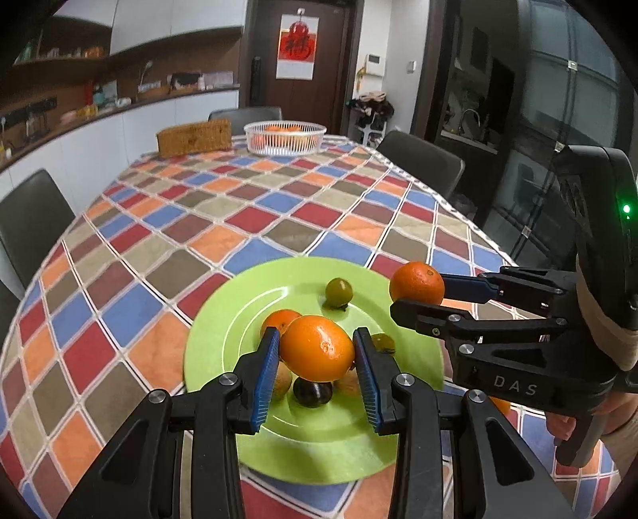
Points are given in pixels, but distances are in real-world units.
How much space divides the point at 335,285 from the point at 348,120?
2239 millimetres

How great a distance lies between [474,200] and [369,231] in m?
2.460

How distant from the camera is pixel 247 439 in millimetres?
133

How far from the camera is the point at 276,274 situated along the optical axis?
25.7 cm

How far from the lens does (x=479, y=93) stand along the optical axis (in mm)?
1810

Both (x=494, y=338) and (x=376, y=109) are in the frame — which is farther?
(x=376, y=109)

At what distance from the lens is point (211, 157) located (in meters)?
0.632

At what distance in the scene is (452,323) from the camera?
0.108 m

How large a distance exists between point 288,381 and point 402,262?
0.748ft

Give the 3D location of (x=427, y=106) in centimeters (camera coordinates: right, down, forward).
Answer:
(83.1, -123.1, 139.4)

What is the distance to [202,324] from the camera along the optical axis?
0.196 meters

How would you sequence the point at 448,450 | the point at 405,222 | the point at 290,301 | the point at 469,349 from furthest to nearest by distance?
the point at 405,222 > the point at 290,301 > the point at 448,450 > the point at 469,349

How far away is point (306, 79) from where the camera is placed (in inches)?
68.28

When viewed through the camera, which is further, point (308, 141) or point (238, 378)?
point (308, 141)

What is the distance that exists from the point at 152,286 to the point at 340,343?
0.813ft

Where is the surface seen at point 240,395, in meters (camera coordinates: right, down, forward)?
(-0.026, 0.043, 0.074)

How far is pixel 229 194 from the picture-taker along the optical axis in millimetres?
439

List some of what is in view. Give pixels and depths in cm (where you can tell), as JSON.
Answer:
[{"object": "dark fruit", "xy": [312, 393], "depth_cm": 15.8}, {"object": "small orange fruit", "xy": [500, 405]}, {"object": "wicker box", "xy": [194, 136], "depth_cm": 63.5}, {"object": "white basket", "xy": [285, 137], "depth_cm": 64.6}, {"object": "green plate", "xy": [243, 315], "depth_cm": 21.9}, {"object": "green fruit", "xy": [339, 292], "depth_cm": 23.4}]
